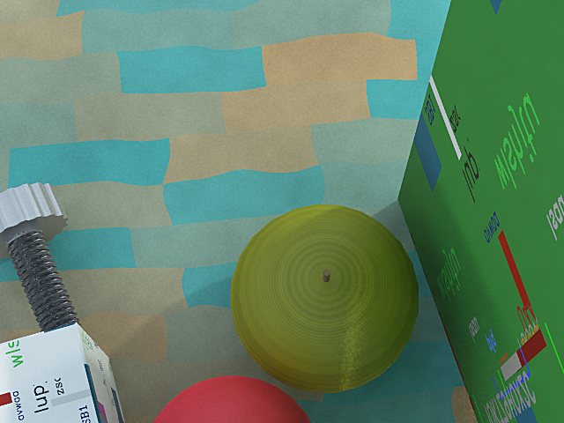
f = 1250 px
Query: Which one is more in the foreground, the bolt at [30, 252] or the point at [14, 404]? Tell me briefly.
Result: The point at [14, 404], I think.
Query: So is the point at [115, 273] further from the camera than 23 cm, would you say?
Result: yes
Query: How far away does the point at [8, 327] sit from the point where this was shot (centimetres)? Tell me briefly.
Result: Approximately 50.9 cm.
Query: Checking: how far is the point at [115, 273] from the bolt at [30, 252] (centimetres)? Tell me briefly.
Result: 3.9 cm or so.
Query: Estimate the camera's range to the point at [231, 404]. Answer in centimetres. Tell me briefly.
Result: 43.9 cm.
